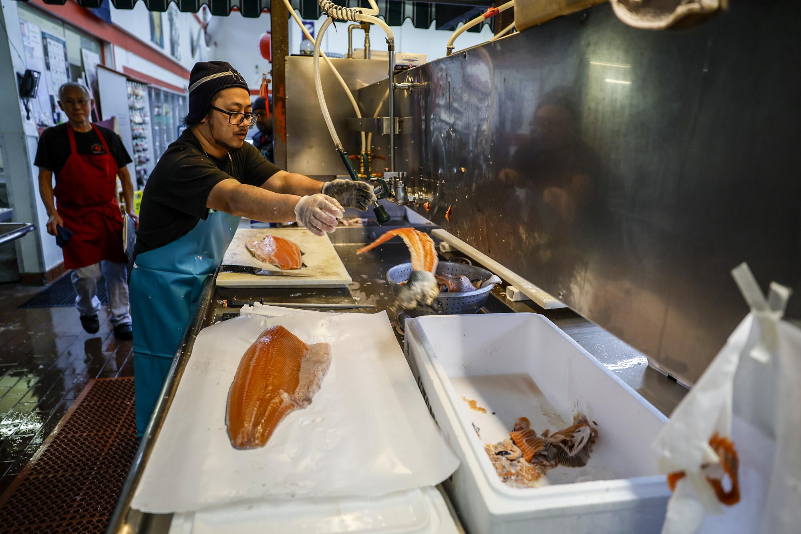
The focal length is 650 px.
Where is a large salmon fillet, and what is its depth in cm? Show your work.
Pixel: (273, 384)
Edges: (231, 443), (303, 344)
Span in pixels = √((303 − 231)² + (443 − 344)²) = 122 px
Physical span ≈ 36.0 cm
Distance = focal length × physical span / span in pixels = 650 × 36.0 / 122 = 191.8 cm
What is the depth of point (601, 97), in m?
1.459
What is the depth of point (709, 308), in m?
1.274
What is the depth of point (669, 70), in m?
1.308
